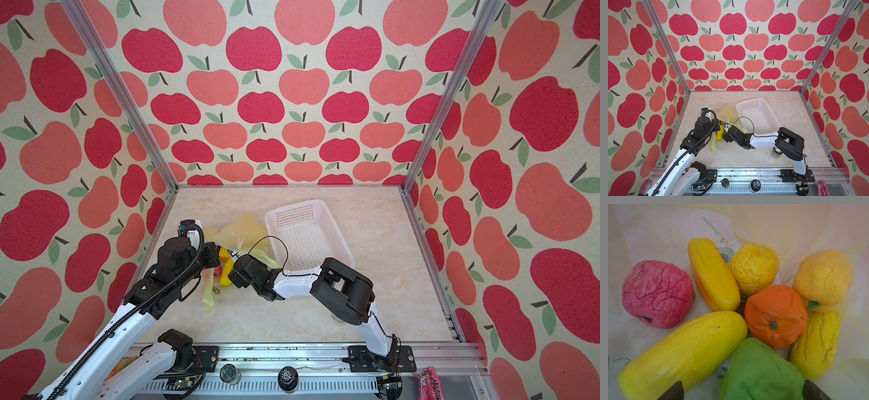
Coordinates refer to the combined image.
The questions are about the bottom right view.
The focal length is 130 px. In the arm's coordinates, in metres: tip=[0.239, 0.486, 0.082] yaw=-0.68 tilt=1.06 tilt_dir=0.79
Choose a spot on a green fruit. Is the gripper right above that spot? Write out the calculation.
Green fruit: at (760, 387)
Where the gripper would land: (739, 388)
Error right in the picture ≈ 0.016 m
Error up in the picture ≈ 0.000 m
Picture right, in the arm's axes = (cos(yaw), sin(yaw)) = (cos(-0.68), sin(-0.68)) = (0.778, -0.629)
Picture up, in the arm's axes = (-sin(yaw), cos(yaw)) = (0.629, 0.778)
Move = error right × picture right + error up × picture up = 0.016 × (0.778, -0.629) + 0.000 × (0.629, 0.778) = (0.012, -0.010) m
New position = tip + move = (0.239, 0.486) + (0.012, -0.010) = (0.251, 0.476) m
Length of the move = √(0.012² + (-0.010)²) = 0.016 m
Lined up (within 0.02 m)? 0.016 < 0.02, so yes
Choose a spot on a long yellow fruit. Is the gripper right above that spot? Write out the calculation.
Long yellow fruit: at (683, 357)
Where the gripper would land: (739, 388)
Error right in the picture ≈ -0.047 m
Error up in the picture ≈ 0.021 m
Picture right, in the arm's axes = (cos(yaw), sin(yaw)) = (cos(-0.68), sin(-0.68)) = (0.778, -0.629)
Picture up, in the arm's axes = (-sin(yaw), cos(yaw)) = (0.629, 0.778)
Move = error right × picture right + error up × picture up = -0.047 × (0.778, -0.629) + 0.021 × (0.629, 0.778) = (-0.023, 0.046) m
New position = tip + move = (0.239, 0.486) + (-0.023, 0.046) = (0.216, 0.532) m
Length of the move = √((-0.023)² + 0.046²) = 0.051 m
Lined up (within 0.02 m)? 0.051 ≥ 0.02, so no
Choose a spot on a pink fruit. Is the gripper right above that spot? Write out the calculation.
Pink fruit: at (658, 293)
Where the gripper would land: (739, 388)
Error right in the picture ≈ -0.080 m
Error up in the picture ≈ 0.074 m
Picture right, in the arm's axes = (cos(yaw), sin(yaw)) = (cos(-0.68), sin(-0.68)) = (0.778, -0.629)
Picture up, in the arm's axes = (-sin(yaw), cos(yaw)) = (0.629, 0.778)
Move = error right × picture right + error up × picture up = -0.080 × (0.778, -0.629) + 0.074 × (0.629, 0.778) = (-0.016, 0.108) m
New position = tip + move = (0.239, 0.486) + (-0.016, 0.108) = (0.223, 0.594) m
Length of the move = √((-0.016)² + 0.108²) = 0.109 m
Lined up (within 0.02 m)? 0.109 ≥ 0.02, so no
